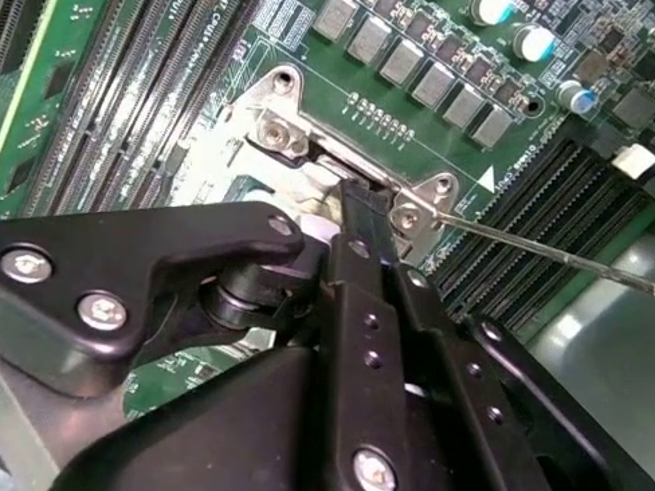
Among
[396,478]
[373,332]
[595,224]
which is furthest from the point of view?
[595,224]

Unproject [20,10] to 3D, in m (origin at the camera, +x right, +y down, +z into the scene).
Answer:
(-0.076, -0.058, 0.128)

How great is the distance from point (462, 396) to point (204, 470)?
1.83 inches

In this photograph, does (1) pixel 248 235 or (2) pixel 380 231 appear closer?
(1) pixel 248 235

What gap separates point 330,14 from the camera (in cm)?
13.0

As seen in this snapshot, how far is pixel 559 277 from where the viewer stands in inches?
6.78

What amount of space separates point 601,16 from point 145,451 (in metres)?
0.146

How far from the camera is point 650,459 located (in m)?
0.137

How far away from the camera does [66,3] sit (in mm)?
112

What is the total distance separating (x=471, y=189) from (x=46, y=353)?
12.7 cm

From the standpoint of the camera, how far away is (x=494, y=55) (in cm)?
14.2

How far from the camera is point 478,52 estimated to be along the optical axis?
0.141m

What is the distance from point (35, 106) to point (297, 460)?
10.6 centimetres

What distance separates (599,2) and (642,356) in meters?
0.098

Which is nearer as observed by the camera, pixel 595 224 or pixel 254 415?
pixel 254 415

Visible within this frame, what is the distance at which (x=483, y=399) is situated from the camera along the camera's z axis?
0.091m

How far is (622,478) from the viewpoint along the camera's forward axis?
9.5cm

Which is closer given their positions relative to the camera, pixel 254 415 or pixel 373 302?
pixel 254 415

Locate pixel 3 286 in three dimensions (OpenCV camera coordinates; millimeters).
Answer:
(-42, 5, 66)

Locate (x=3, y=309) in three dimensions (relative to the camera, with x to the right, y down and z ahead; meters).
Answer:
(-0.041, 0.008, 0.066)

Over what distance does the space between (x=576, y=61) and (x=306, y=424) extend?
4.84 inches

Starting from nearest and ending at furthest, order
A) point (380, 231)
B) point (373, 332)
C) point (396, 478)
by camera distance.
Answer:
point (396, 478)
point (373, 332)
point (380, 231)

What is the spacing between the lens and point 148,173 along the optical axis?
0.506 ft
